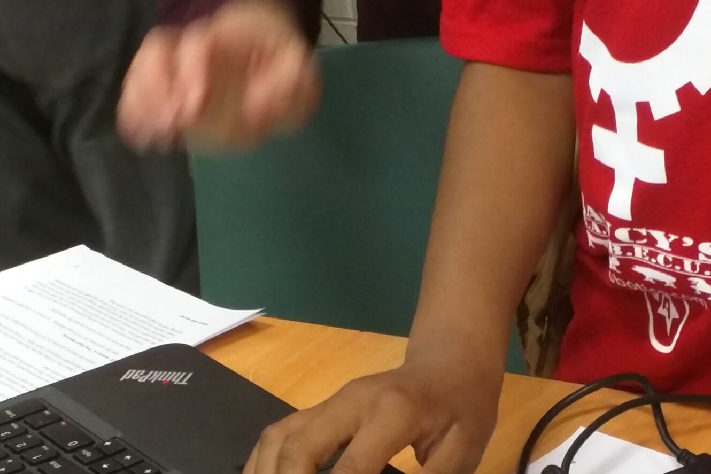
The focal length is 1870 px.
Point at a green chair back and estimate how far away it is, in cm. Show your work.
Position in the image: (335, 195)
Edges: (256, 308), (439, 45)
Apparent size = sqrt((439 - 256)^2 + (308 - 45)^2) = 320 px
True size: about 22.5 cm
Distance = focal length * true size / apparent size = 1870 * 22.5 / 320 = 131.5 cm
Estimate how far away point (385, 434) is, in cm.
86.4
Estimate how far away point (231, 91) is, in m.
1.093
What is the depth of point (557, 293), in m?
1.180
